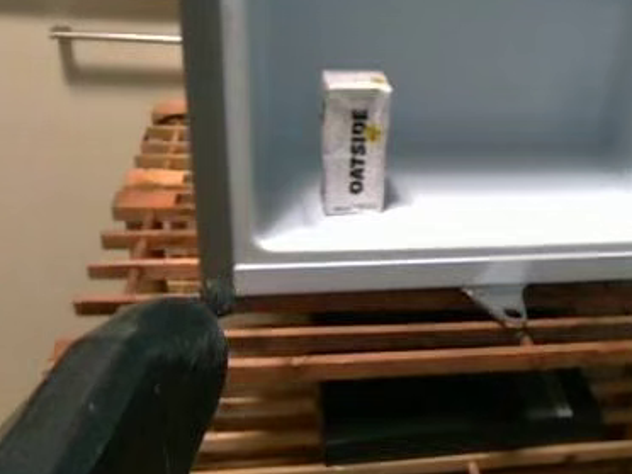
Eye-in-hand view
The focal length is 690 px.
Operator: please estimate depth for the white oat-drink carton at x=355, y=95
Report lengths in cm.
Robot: 45.7 cm
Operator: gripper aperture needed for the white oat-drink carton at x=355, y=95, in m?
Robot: 0.045 m
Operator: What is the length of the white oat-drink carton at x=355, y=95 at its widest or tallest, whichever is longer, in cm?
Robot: 10.0 cm
